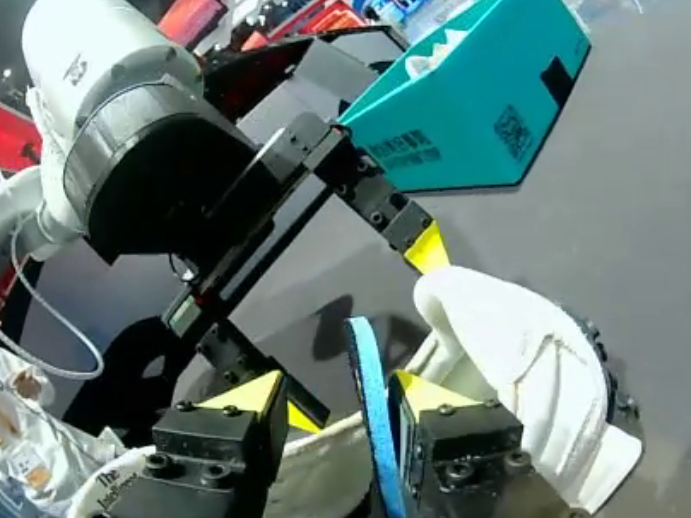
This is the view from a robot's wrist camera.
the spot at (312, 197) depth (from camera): 2.62 m
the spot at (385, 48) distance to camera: 2.68 m
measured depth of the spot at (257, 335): 0.61 m
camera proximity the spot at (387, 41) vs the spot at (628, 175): The spot at (628, 175)
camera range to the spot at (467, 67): 0.29 m
